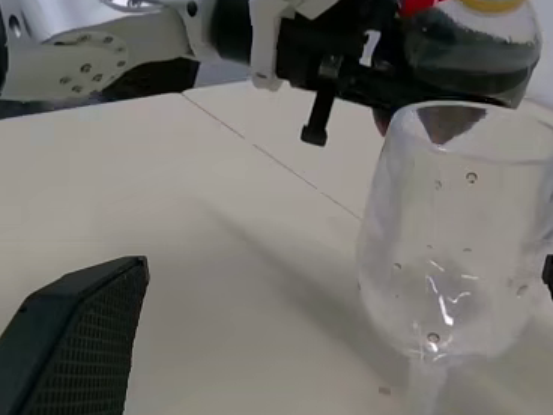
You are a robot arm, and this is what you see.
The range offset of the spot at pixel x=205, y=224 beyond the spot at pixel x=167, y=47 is 18 cm.
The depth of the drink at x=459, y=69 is 25 cm.
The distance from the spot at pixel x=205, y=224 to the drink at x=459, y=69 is 27 cm.
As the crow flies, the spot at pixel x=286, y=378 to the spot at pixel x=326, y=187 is 24 cm.
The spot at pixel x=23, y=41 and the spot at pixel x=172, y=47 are 7 cm apart.
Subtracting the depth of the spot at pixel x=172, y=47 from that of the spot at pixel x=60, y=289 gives -22 cm.
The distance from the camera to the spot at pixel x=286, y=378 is 33 cm.
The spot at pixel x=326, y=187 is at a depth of 54 cm.
